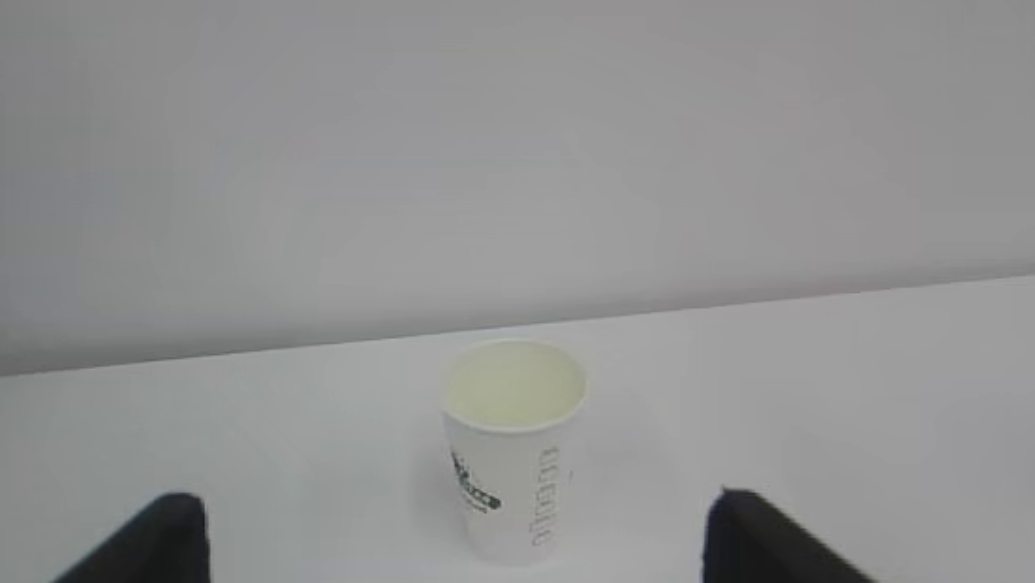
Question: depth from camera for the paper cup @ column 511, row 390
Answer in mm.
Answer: about 558 mm

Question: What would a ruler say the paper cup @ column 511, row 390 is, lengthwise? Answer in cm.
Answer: about 13.0 cm

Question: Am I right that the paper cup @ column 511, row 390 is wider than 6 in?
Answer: nope

